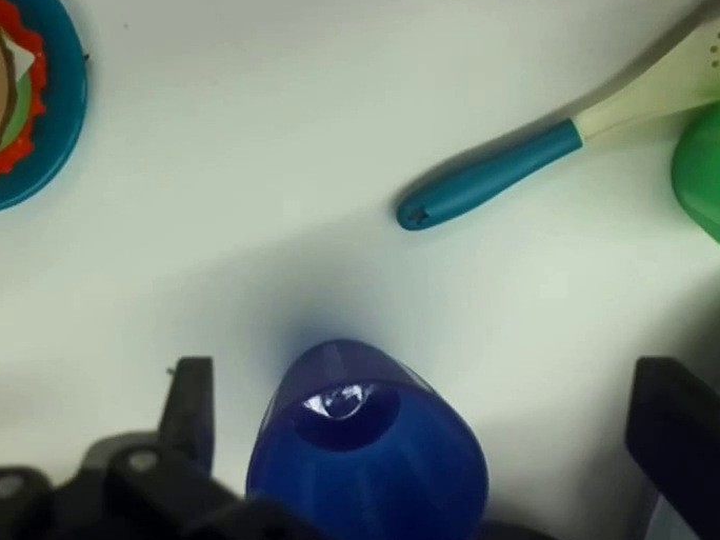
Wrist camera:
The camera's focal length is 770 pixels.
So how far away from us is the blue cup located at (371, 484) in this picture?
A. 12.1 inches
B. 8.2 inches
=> A.
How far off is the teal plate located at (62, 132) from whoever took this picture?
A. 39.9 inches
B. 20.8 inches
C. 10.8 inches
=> C.
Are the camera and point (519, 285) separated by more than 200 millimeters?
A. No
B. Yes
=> B.
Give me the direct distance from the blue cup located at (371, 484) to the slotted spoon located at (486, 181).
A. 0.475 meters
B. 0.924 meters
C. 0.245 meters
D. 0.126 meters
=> D.
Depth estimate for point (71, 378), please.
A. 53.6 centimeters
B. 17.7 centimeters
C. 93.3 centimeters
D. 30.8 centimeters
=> D.
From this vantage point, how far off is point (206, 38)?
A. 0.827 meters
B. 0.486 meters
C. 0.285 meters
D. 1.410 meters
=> C.
